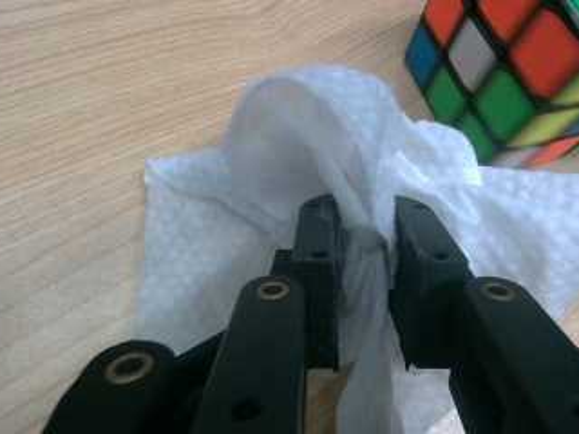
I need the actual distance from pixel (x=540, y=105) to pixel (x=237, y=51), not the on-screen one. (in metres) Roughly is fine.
0.10 metres.
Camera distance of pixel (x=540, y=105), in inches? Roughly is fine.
4 inches.
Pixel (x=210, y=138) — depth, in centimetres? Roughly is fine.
12 centimetres.
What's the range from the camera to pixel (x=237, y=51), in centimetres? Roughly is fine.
14 centimetres.
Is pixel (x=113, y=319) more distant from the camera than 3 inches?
Yes.
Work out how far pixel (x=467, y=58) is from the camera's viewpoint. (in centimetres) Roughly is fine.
11 centimetres.
